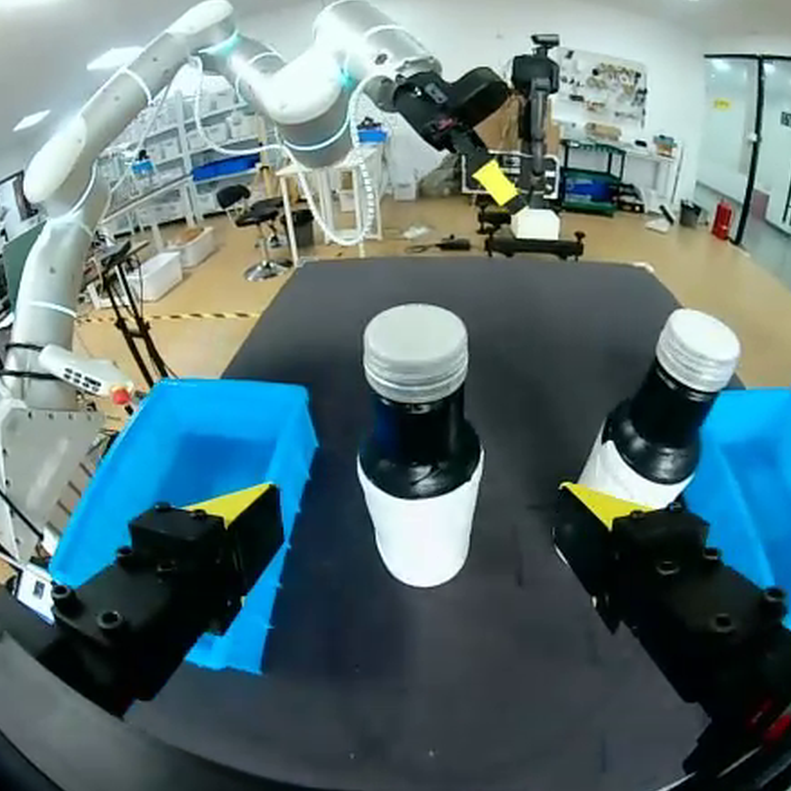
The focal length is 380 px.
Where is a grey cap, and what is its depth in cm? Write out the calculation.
Location: (414, 342)
Edges: (363, 353), (466, 353)
Apparent size = 466 − 363 = 103 px
Actual size ≈ 3.7 cm
Depth = focal length × actual size / apparent size = 380 × 3.7 / 103 = 13.7 cm
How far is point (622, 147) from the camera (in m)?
3.394
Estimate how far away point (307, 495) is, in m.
0.297
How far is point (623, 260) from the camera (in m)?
2.542
